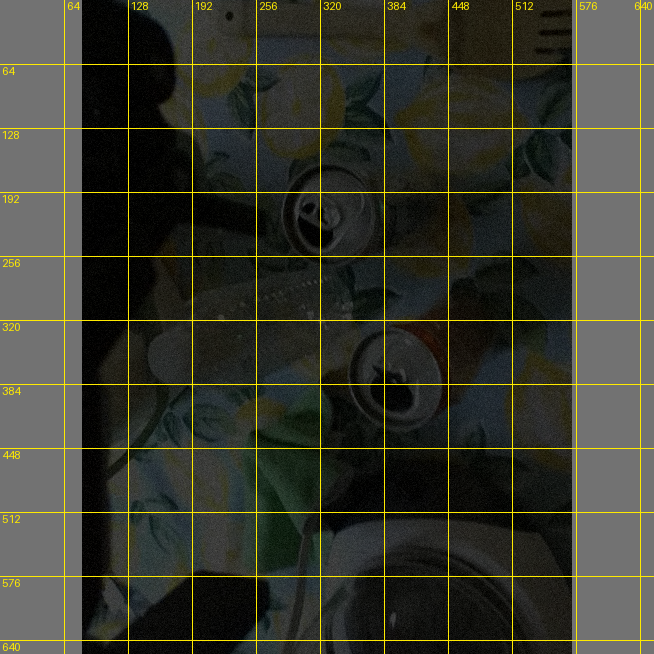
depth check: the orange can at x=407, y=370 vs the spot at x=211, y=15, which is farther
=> The spot at x=211, y=15, I'd say.
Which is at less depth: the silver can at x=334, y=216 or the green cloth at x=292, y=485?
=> The silver can is the nearer one.
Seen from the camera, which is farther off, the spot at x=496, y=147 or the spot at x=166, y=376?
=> The spot at x=496, y=147 is the more distant one.
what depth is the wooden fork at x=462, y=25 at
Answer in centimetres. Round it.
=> The camera is 41 centimeters from the wooden fork at x=462, y=25.
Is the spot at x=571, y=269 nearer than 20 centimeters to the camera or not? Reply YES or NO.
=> NO
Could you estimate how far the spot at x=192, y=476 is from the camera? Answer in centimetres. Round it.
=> 59 centimeters, roughly.
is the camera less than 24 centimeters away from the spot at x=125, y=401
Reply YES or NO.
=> NO
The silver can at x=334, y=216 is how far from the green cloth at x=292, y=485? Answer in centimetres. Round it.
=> Somewhere around 24 centimeters.
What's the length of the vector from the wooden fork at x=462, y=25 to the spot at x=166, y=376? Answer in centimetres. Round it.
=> 30 centimeters
